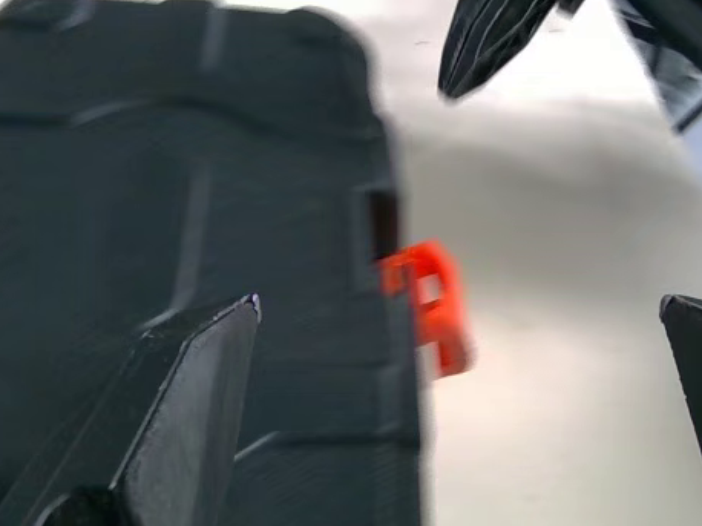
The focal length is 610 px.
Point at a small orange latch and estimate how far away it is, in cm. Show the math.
Position in the image: (425, 259)
Edge pixels: (402, 251), (468, 350)
Apparent size = √((468 − 402)² + (350 − 251)²) = 119 px
Actual size ≈ 3.6 cm
Depth = focal length × actual size / apparent size = 610 × 3.6 / 119 = 18.5 cm
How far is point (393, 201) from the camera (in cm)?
19.4
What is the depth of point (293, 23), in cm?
24.7
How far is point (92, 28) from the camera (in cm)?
22.5
